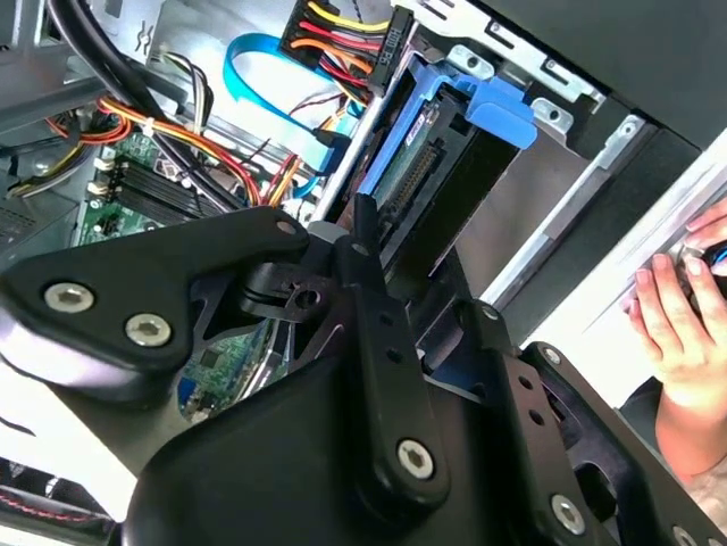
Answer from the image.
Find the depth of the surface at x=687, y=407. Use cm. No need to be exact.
Roughly 43 centimetres
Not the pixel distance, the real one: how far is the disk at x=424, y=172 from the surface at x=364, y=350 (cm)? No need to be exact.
Roughly 7 centimetres
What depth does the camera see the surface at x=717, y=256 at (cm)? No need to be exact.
Roughly 34 centimetres
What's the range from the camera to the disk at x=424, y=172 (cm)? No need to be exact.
Roughly 13 centimetres
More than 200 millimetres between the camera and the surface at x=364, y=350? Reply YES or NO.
NO
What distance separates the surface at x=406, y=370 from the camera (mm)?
Roughly 81 millimetres
